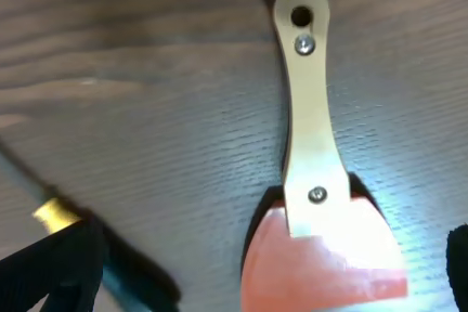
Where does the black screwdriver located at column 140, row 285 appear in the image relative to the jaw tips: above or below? In the image, the black screwdriver located at column 140, row 285 is below the jaw tips.
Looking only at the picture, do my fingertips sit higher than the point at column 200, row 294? Yes.
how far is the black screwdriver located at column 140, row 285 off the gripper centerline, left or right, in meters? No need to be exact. Should be 0.07 meters to the left.
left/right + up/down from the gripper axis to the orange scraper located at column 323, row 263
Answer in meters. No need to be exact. You'd move 0.03 meters to the right and 0.08 meters down.
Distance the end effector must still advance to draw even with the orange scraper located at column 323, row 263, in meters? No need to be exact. The orange scraper located at column 323, row 263: 0.07 meters.
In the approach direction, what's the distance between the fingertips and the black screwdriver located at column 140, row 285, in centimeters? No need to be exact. 6 centimeters forward.
